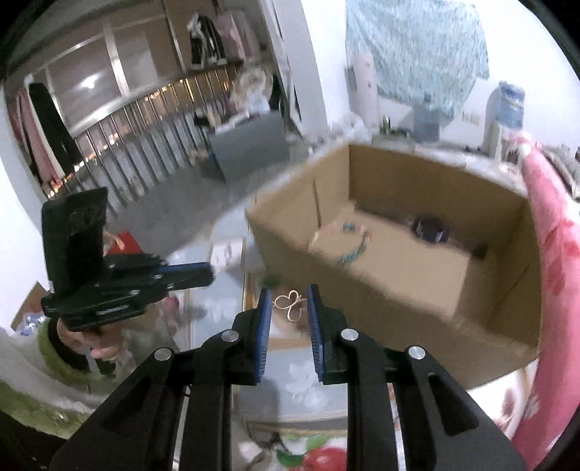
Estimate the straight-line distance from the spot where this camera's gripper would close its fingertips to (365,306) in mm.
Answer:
73

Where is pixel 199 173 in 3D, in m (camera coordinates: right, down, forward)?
(-0.846, -0.634, 1.953)

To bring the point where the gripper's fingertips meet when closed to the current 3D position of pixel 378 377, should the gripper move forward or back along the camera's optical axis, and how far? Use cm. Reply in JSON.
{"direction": "back", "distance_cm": 7.4}

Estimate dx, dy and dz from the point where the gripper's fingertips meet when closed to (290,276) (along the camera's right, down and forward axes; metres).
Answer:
(0.002, 0.005, 0.117)

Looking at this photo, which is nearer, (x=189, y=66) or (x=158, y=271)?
(x=158, y=271)

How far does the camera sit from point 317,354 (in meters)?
0.08

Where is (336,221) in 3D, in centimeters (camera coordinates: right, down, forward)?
(8.0, -3.0, 35.2)

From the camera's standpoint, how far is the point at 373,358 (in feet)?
0.21

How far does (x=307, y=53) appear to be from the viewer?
1.30m

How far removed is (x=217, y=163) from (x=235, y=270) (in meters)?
1.42

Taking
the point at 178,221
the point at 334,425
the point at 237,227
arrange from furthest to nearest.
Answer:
the point at 178,221
the point at 237,227
the point at 334,425

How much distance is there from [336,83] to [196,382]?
214.8cm

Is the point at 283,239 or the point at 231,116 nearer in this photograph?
the point at 283,239

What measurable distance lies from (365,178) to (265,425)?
0.37 m

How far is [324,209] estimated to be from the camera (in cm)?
33.0

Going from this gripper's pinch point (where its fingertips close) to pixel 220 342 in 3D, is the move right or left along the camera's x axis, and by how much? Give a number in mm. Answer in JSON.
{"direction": "left", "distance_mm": 26}

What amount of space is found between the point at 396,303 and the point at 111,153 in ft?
8.32

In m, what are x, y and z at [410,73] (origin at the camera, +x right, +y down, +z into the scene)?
(1.078, -1.457, 1.307)

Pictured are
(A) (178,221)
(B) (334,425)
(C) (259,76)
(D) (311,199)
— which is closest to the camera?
(B) (334,425)

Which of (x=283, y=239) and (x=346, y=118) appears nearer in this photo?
(x=283, y=239)

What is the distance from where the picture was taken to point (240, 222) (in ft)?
1.33

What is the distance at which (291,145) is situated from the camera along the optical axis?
75.41 inches

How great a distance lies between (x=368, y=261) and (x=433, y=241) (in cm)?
10.5

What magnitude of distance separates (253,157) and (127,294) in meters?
1.59

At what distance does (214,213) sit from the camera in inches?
54.19

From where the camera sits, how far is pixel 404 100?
153.5 centimetres

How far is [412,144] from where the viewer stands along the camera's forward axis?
158.3cm
